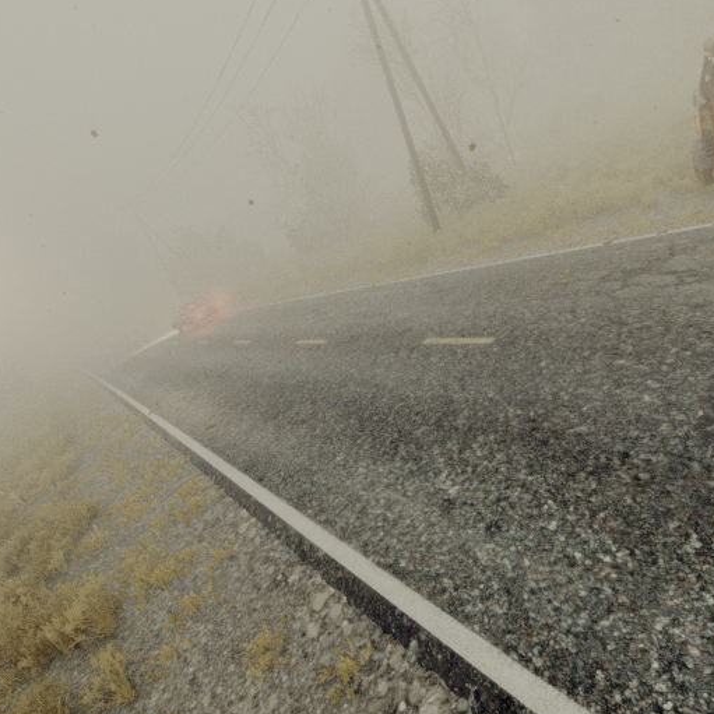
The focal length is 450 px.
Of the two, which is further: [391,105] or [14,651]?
[391,105]

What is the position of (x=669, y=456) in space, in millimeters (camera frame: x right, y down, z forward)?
(2446, 762, 3477)

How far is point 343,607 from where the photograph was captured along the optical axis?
410 centimetres

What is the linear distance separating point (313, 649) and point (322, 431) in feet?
10.5

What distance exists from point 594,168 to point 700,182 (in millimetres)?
6497

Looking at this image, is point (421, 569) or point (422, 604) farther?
point (421, 569)

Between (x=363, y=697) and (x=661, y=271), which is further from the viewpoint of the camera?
(x=661, y=271)

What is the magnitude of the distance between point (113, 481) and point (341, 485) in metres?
6.88

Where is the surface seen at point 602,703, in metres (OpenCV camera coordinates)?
(1.33, 1.85, 2.51)

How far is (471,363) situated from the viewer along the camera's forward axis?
6.28 m

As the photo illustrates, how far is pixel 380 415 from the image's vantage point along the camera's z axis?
6306 millimetres

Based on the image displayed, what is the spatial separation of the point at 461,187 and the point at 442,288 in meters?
8.97

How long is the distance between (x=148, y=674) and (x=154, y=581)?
136 centimetres

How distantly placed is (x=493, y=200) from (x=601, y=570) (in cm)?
1618

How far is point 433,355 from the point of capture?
7.11m

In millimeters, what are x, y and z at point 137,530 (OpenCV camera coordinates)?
(-3464, 2713, 7425)

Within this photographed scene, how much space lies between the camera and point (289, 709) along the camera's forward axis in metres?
3.58

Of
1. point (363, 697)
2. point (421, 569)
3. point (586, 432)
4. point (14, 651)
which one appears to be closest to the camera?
point (363, 697)

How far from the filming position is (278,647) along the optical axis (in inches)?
160

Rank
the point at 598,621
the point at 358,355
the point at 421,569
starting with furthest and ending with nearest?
the point at 358,355
the point at 421,569
the point at 598,621
